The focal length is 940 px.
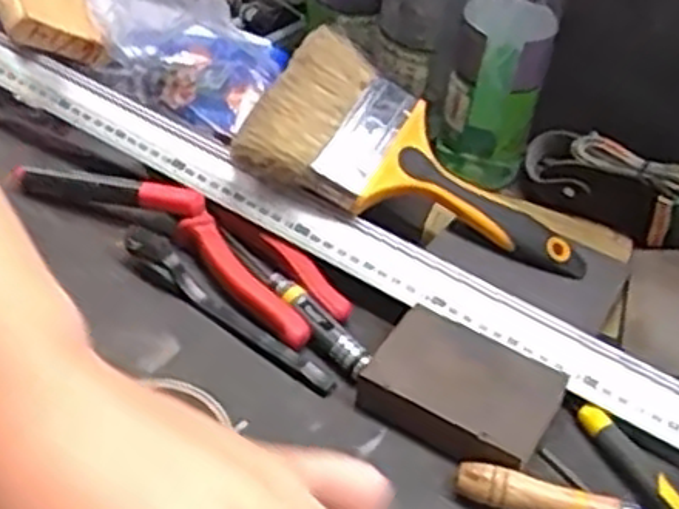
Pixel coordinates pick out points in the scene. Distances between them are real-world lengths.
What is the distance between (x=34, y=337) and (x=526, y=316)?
12.98 inches

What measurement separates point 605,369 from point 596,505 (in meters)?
0.09

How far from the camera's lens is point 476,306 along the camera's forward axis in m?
0.56

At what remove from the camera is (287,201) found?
0.61 meters

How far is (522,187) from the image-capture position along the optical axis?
696 mm

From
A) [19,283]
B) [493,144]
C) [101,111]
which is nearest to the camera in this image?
[19,283]

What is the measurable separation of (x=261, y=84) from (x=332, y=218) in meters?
0.15

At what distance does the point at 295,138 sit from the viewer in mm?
593

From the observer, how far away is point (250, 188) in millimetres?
615

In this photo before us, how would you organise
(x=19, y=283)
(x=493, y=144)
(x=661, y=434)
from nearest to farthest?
(x=19, y=283) → (x=661, y=434) → (x=493, y=144)

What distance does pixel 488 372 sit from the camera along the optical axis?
53.1 cm

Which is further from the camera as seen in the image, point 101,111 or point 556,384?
point 101,111

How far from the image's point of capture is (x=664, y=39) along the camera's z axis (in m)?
0.62

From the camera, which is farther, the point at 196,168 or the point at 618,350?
the point at 196,168

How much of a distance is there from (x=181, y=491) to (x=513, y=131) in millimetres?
489

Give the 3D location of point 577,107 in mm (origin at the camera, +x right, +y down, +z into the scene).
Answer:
(180, -111, 708)

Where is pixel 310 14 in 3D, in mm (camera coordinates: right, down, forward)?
(-22, -186, 728)

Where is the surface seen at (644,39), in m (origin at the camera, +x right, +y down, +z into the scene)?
(0.204, -0.144, 0.627)

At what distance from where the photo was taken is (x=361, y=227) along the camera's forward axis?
1.953 ft

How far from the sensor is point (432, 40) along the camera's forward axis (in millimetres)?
668

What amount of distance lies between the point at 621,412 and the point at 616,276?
0.386ft

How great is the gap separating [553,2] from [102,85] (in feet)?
1.05

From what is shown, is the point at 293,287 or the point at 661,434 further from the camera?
the point at 293,287
